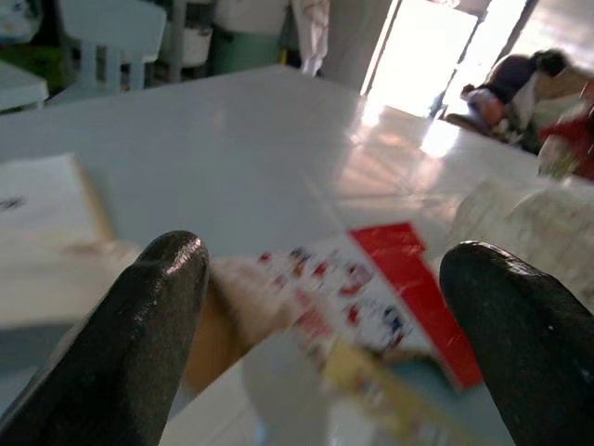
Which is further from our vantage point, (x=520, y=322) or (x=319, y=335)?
(x=319, y=335)

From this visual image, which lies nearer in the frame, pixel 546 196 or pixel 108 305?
pixel 108 305

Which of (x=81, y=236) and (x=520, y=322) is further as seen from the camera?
(x=81, y=236)

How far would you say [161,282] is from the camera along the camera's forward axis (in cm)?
7.3

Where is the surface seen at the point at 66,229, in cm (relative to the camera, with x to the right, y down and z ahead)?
(-11.7, 0.4, 18.7)

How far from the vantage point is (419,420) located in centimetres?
13.9

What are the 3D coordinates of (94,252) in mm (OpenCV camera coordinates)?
(-97, 15, 176)

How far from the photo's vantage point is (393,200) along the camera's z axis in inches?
13.73

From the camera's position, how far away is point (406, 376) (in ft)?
0.575

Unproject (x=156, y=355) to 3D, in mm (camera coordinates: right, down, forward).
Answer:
(-26, 24, 67)

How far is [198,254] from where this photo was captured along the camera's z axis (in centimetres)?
9.5

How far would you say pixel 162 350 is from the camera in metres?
0.069

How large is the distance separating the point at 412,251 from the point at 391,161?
0.702 ft

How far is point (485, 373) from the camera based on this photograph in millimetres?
83

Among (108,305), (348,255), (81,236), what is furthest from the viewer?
(348,255)

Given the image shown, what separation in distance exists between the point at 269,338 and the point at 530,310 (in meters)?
0.098

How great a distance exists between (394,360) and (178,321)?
0.411ft

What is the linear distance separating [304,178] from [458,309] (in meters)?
0.249

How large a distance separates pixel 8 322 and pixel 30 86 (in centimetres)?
104.2

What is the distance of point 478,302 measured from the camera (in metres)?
0.086

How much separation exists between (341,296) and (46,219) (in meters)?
0.155

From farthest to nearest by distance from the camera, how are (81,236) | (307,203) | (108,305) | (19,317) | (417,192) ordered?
(417,192) → (307,203) → (81,236) → (19,317) → (108,305)

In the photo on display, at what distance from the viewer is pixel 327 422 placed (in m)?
0.128
